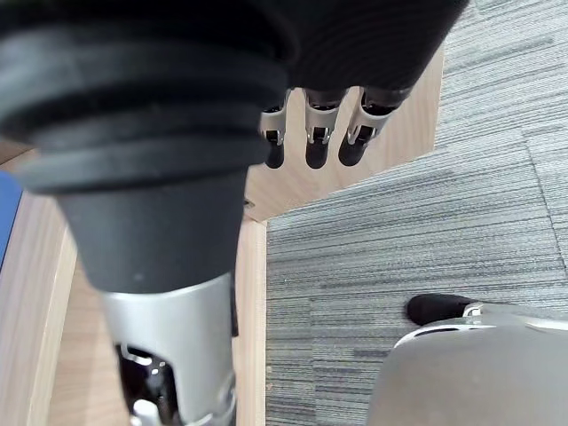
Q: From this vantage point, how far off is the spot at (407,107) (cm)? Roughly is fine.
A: 43 cm
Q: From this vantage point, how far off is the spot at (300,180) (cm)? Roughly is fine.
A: 57 cm
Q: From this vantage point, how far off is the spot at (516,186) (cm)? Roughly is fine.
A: 52 cm
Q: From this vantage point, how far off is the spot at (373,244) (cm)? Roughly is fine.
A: 61 cm
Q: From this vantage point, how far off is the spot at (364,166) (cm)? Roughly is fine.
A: 58 cm
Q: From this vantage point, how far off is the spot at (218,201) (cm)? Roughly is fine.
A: 6 cm
